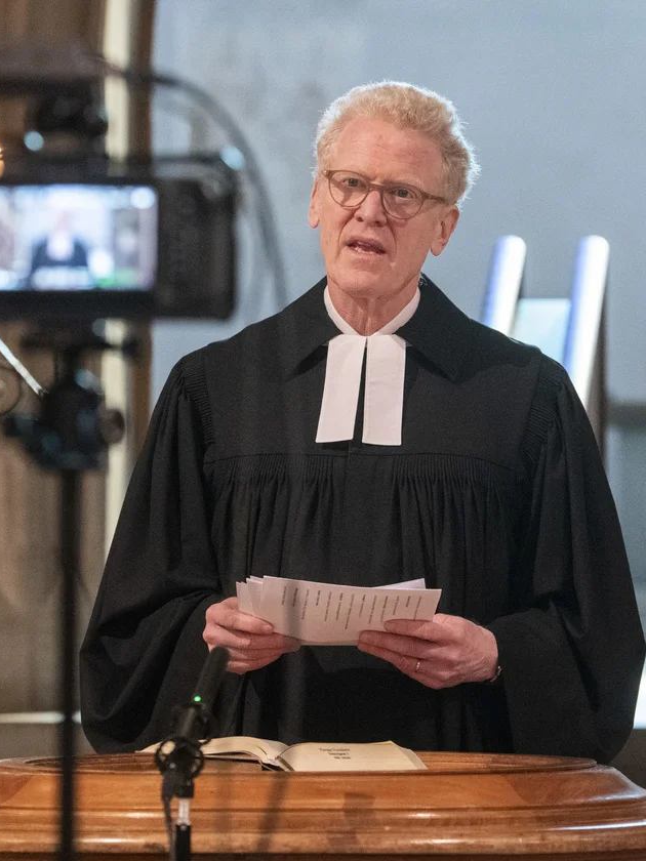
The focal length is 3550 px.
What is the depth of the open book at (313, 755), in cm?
449.6
